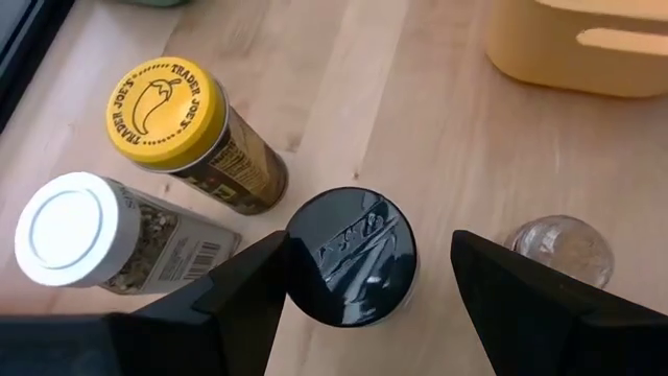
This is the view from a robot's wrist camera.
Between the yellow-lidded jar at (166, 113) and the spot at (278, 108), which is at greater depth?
The spot at (278, 108).
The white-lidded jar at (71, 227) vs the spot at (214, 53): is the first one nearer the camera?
Yes.
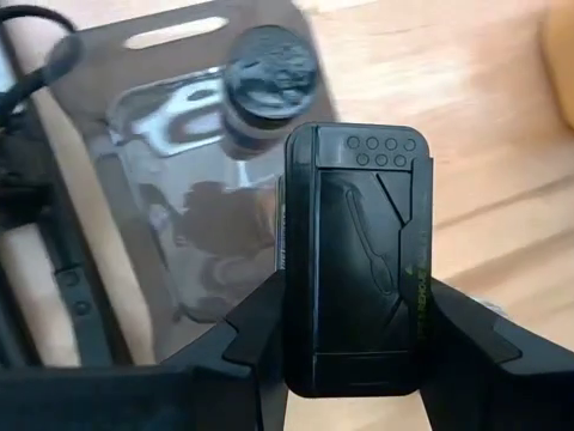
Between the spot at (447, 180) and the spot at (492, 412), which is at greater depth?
The spot at (447, 180).
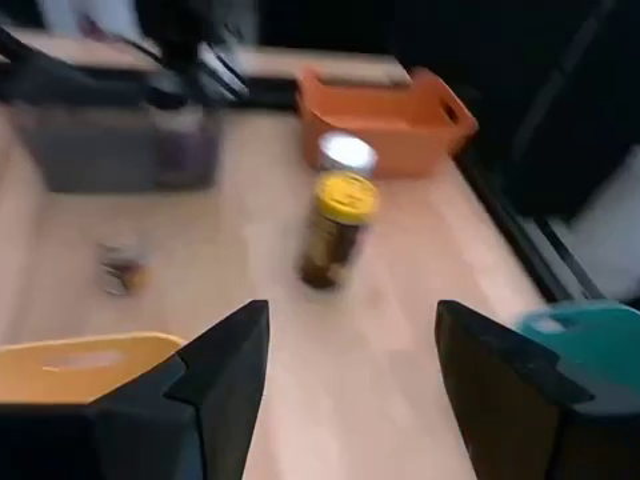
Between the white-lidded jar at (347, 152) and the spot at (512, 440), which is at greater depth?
The white-lidded jar at (347, 152).
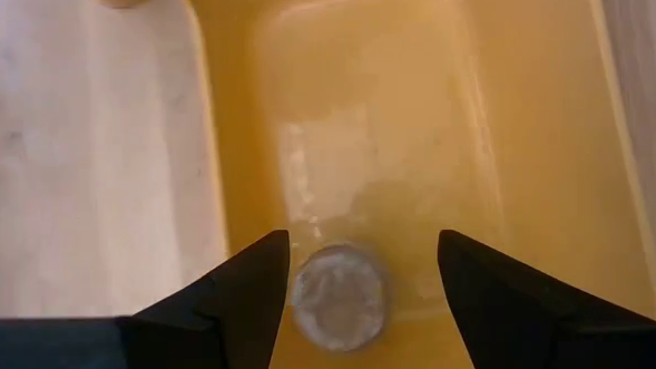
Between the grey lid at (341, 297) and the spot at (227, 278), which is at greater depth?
The grey lid at (341, 297).
